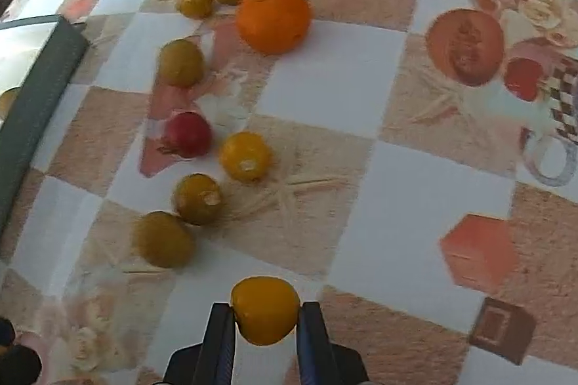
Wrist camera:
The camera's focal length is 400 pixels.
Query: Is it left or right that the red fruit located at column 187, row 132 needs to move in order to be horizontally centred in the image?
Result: right
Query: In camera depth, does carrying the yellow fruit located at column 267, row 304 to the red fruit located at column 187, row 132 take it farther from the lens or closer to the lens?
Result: farther
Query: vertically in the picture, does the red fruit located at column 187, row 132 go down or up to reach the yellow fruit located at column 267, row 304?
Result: down
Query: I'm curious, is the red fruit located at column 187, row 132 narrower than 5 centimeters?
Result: Yes.
